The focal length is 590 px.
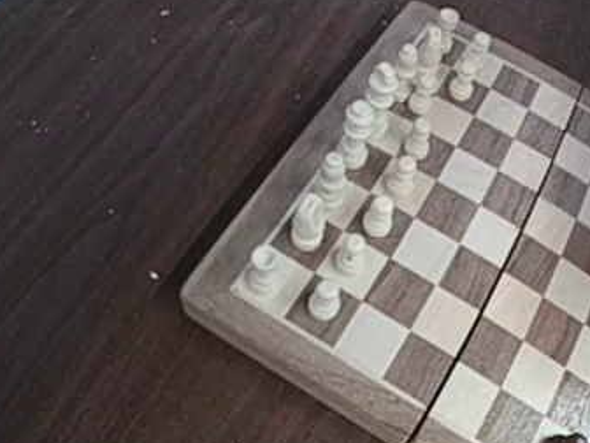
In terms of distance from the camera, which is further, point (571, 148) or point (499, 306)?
point (571, 148)

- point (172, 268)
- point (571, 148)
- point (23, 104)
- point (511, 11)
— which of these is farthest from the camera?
point (511, 11)

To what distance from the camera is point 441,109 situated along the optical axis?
1.235 ft

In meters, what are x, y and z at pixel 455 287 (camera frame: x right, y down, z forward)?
(0.089, 0.035, 0.318)

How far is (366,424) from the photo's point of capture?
0.954ft

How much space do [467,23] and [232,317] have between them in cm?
31.4

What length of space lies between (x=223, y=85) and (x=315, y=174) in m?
0.111

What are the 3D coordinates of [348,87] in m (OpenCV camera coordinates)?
(0.036, -0.088, 0.383)

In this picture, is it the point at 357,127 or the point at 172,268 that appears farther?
the point at 172,268

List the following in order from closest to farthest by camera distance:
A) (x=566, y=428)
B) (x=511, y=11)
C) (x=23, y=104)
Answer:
(x=566, y=428), (x=23, y=104), (x=511, y=11)

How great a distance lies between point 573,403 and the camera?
289 mm

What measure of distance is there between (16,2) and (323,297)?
1.248ft

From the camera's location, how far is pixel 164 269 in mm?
342

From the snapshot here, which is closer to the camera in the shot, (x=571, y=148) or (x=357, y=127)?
(x=357, y=127)

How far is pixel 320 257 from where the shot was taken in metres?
0.323

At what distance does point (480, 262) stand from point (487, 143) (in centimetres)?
8.5

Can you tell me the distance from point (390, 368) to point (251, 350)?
0.242 ft

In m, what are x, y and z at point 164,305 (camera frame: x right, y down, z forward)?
(-0.075, 0.048, 0.332)

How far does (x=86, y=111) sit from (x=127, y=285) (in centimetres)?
13.9

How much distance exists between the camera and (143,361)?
31.6 centimetres

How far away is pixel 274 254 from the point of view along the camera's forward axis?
0.978 ft

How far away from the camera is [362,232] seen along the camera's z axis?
0.332m

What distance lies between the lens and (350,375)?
29.2 centimetres
